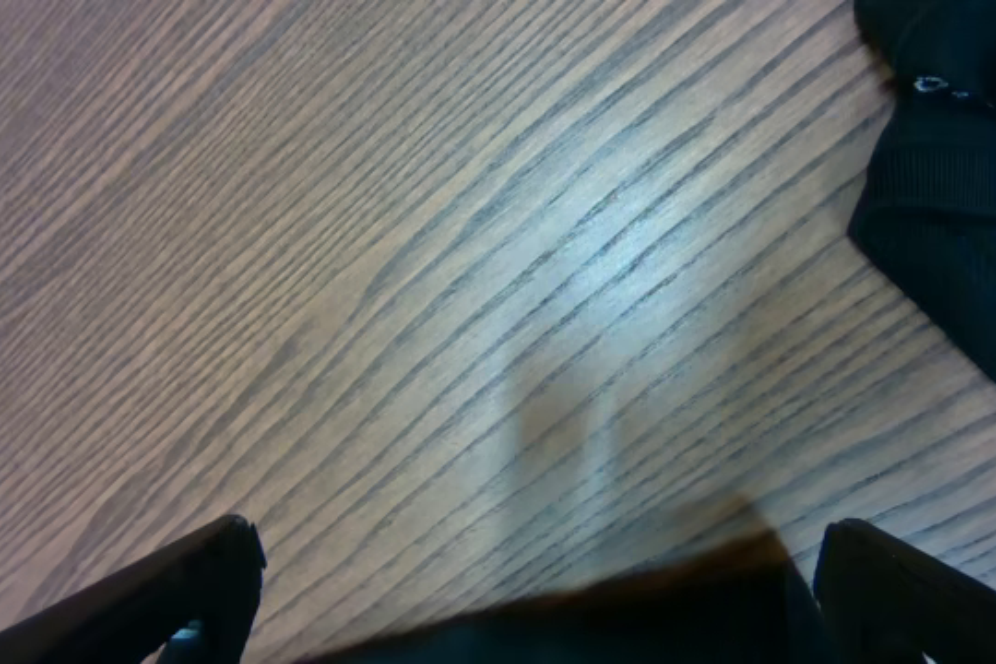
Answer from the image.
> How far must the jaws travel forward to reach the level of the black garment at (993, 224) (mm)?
71 mm
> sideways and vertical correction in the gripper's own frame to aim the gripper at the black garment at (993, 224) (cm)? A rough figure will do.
11 cm to the right, then 3 cm up
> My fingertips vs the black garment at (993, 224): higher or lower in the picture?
lower
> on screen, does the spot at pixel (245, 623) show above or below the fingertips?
below
